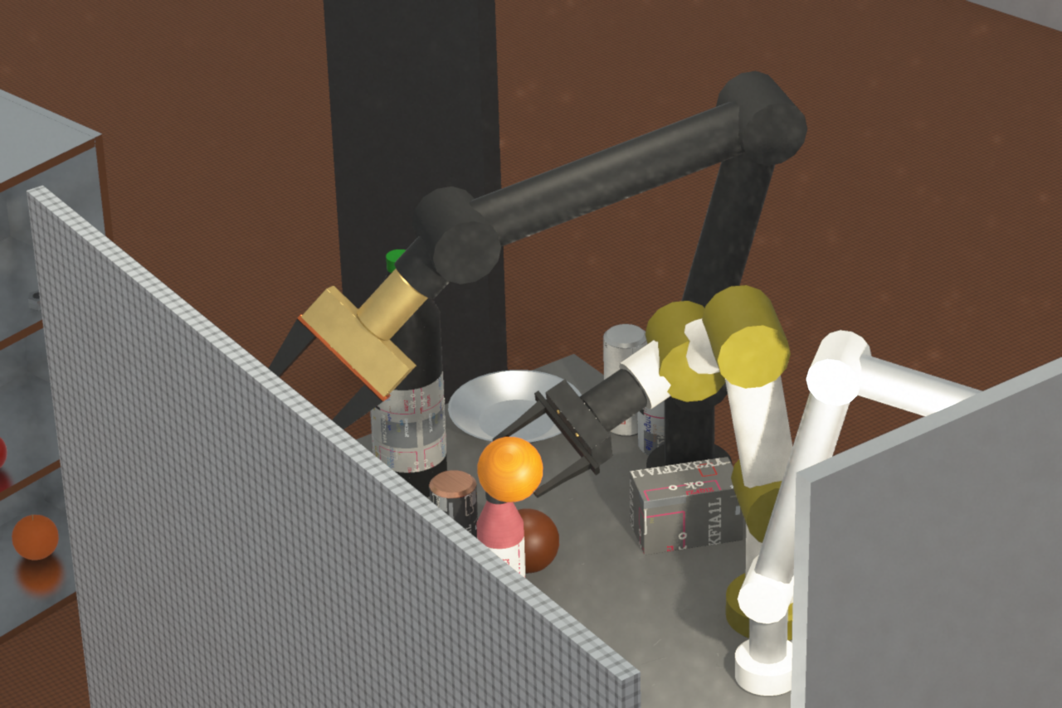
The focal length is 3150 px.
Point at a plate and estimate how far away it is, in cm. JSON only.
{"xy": [503, 404], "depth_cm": 392.6}
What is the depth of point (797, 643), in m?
2.817
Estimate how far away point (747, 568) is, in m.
3.494
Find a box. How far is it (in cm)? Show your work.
Pixel: (684, 506)
Endpoints: (678, 464), (691, 547)
Span in pixels = √((691 - 678)² + (547 - 464)²) = 84 px
Real span ≈ 9.7 cm
Distance = focal length · real span / span in pixels = 3150 · 9.7 / 84 = 363.7 cm
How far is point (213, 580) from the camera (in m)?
3.365
